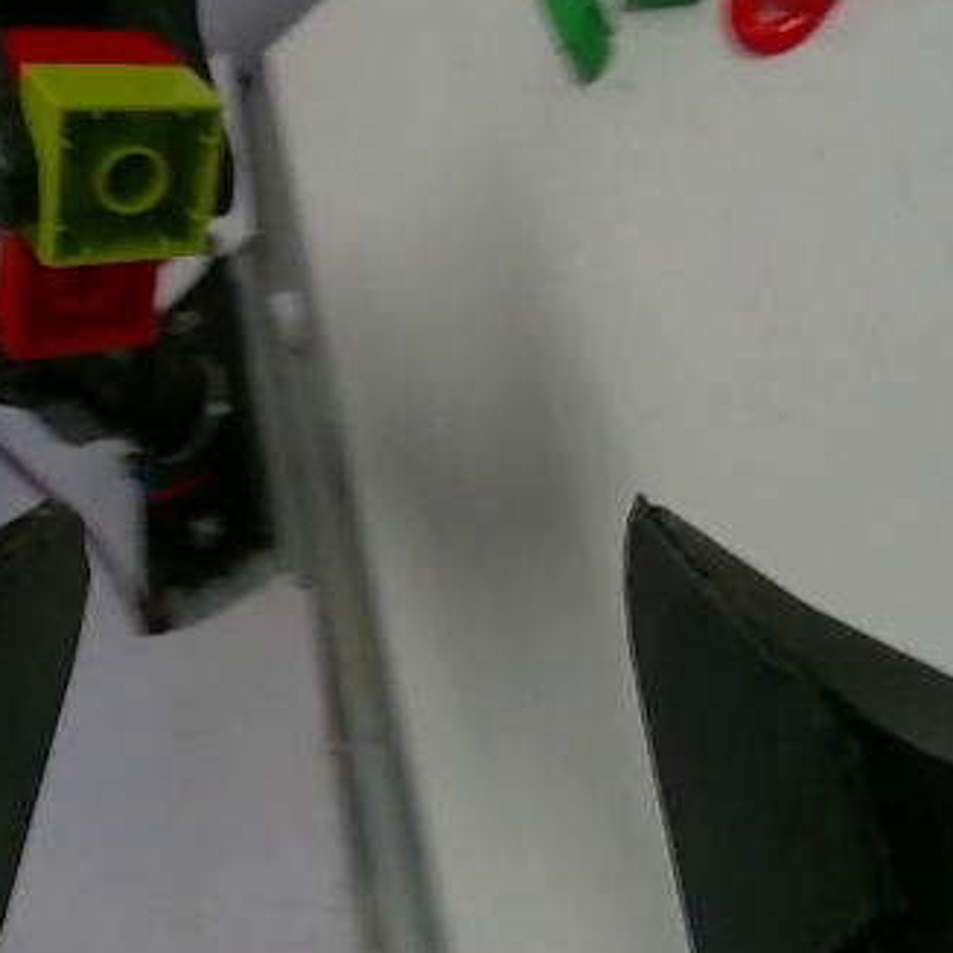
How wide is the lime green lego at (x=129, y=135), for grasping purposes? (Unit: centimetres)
3.3
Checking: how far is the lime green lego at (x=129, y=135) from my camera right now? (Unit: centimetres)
20.4
